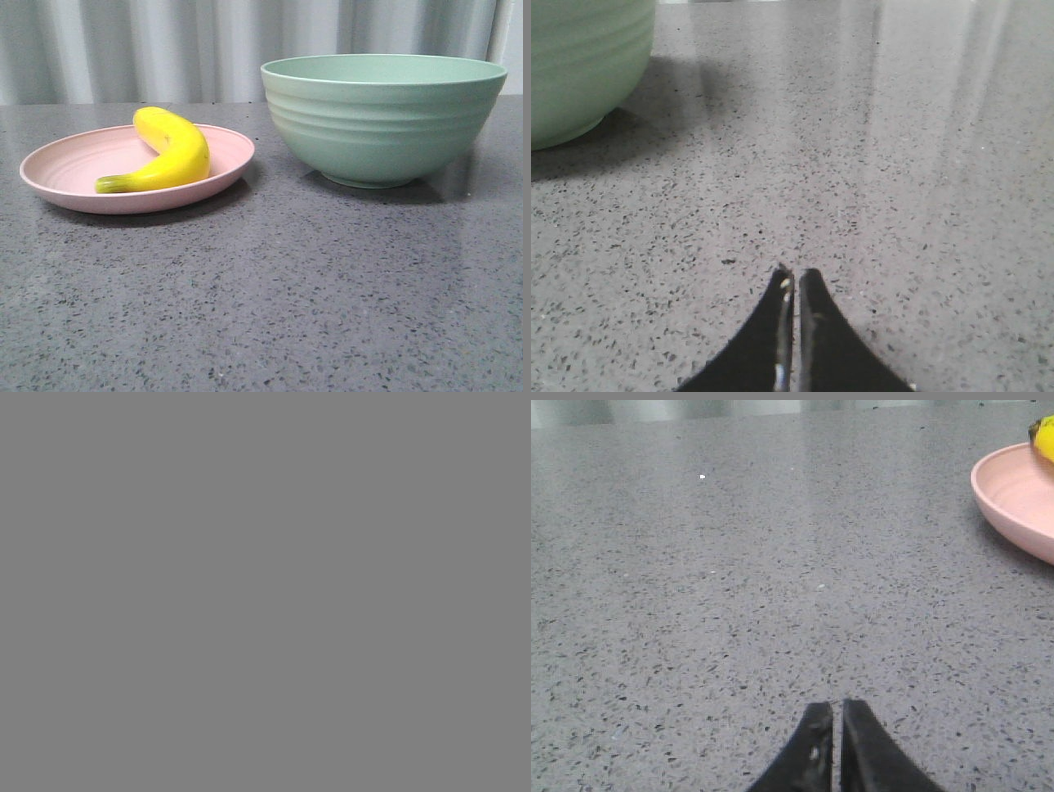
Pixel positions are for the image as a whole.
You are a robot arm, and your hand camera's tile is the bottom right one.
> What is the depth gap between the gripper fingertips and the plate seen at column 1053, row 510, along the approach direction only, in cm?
About 23.5 centimetres
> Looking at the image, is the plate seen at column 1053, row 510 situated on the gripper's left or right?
Right
